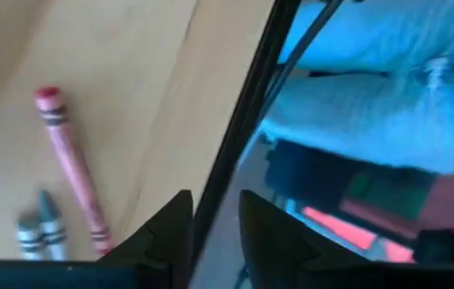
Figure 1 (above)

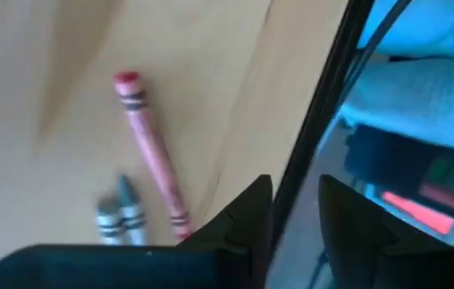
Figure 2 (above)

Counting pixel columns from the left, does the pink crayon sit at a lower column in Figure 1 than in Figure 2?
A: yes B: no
A: yes
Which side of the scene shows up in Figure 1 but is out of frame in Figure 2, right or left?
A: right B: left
A: right
